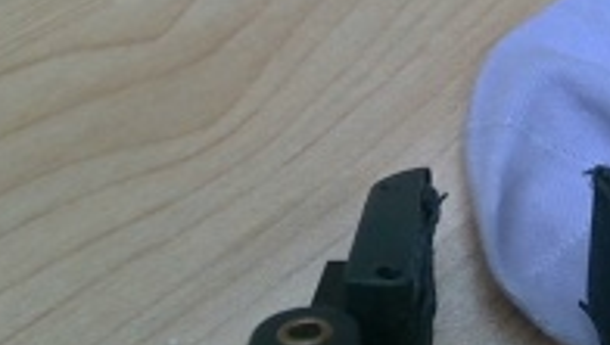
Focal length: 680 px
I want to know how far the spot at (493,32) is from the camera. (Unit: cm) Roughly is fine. 14 centimetres.
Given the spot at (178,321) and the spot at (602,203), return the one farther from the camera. The spot at (178,321).
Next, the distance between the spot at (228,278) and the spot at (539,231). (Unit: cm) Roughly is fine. 5 centimetres.
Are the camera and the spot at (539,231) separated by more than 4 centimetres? Yep.
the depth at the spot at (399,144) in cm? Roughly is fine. 13 centimetres.
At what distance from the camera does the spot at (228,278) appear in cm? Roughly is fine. 12 centimetres.
